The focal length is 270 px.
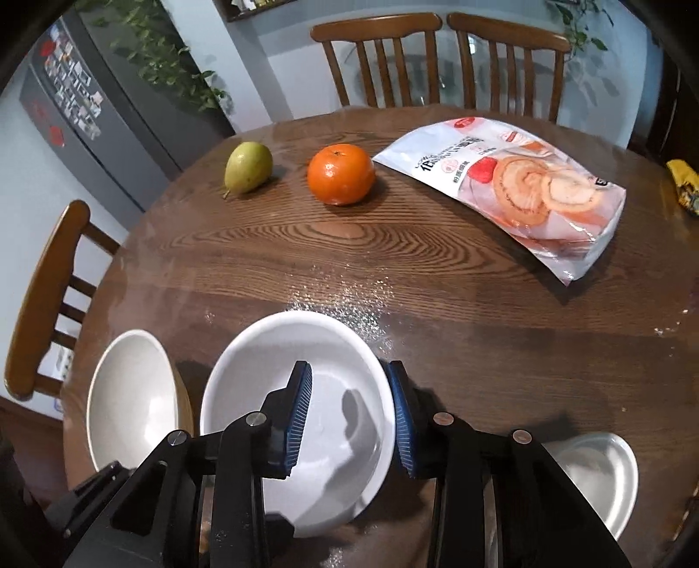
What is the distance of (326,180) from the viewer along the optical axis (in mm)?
207

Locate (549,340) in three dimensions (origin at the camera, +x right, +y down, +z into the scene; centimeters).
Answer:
(13.5, 2.8, 14.2)

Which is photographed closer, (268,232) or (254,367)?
(254,367)

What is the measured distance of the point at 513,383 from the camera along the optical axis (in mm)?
138

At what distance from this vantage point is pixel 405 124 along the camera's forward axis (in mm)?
289

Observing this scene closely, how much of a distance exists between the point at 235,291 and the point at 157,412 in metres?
0.131

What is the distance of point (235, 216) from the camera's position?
0.907 ft

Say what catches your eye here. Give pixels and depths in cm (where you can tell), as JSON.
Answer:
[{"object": "white bowl", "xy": [280, 384]}, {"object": "wooden table", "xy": [306, 262], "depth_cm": 21.9}, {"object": "shallow white plate", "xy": [598, 472]}, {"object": "green pear", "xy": [248, 166], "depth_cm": 25.2}, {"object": "snack bag", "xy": [524, 187], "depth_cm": 14.4}]

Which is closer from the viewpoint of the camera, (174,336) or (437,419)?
(437,419)

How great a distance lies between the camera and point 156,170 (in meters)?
0.786

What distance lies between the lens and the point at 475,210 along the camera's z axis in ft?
0.608

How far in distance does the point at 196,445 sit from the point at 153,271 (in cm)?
30.6

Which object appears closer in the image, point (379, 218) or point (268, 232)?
point (379, 218)

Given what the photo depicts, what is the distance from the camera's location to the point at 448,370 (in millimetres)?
154

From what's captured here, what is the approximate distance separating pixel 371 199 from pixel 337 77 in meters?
0.825

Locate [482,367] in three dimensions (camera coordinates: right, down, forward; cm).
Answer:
(8.4, 4.3, 14.9)

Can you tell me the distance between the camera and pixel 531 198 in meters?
0.139

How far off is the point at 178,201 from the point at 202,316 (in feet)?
0.840
